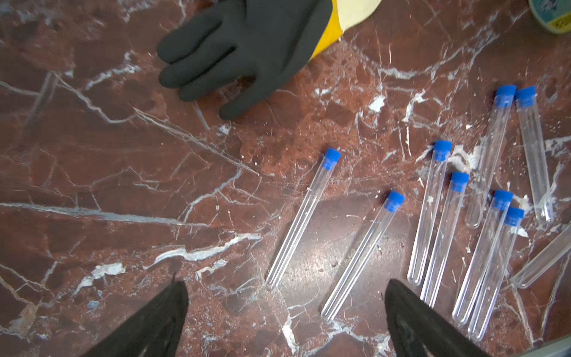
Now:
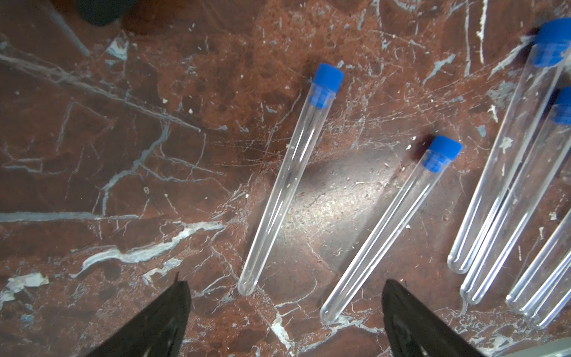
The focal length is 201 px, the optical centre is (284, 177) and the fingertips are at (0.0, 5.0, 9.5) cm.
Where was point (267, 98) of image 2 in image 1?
[298, 161]
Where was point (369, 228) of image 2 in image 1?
[354, 247]
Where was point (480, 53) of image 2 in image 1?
[408, 151]
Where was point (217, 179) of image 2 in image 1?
[263, 205]
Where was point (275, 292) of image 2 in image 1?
[289, 295]
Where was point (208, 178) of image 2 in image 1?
[257, 204]
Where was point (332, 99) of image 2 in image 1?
[334, 166]
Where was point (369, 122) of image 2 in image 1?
[353, 180]
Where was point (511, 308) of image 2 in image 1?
[456, 321]
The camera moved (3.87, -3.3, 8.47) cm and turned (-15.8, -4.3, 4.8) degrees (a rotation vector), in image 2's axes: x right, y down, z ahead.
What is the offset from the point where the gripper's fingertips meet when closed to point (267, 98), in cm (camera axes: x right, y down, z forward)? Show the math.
Match in image 1: (298, 161)
Lens distortion: small
Corrected for the turn = (298, 161) rotated by (15.8, 4.3, -4.8) degrees = (311, 100)
Disparity in x = 311 - 267 = 44 px
Pixels from centre = 311 - 284 = 27 px
Depth = (focal length × move right - pixels from centre × move ahead) / disparity = (201 × 3.87 - 27 × 8.47) / 44 = (777.87 - 228.69) / 44 = 549.18 / 44 = 12.5 cm
Right of the camera ≈ -1.1 cm
Down from the camera ≈ -4.6 cm
From the fingertips = (right, down, depth) - fingertips = (-1.1, -4.6, 12.5) - (0.0, 5.0, 9.5) = (-1.1, -9.6, 3.0) cm
Would the fingertips close on that exact spot? no
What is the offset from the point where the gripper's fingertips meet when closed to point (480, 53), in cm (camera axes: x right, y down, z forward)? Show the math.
Match in image 1: (408, 151)
Lens distortion: small
Corrected for the turn = (408, 151) rotated by (15.8, 4.3, -4.8) degrees = (437, 75)
Disparity in x = 437 - 480 = -43 px
Pixels from centre = 437 - 284 = 153 px
Depth = (focal length × move right - pixels from centre × move ahead) / disparity = (201 × 3.87 - 153 × 8.47) / (-43) = (777.87 - 1295.91) / (-43) = -518.04 / (-43) = 12.0 cm
Right of the camera ≈ 11.7 cm
Down from the camera ≈ -7.0 cm
From the fingertips = (right, down, depth) - fingertips = (11.7, -7.0, 12.0) - (0.0, 5.0, 9.5) = (11.7, -12.0, 2.5) cm
Would the fingertips close on that exact spot? no
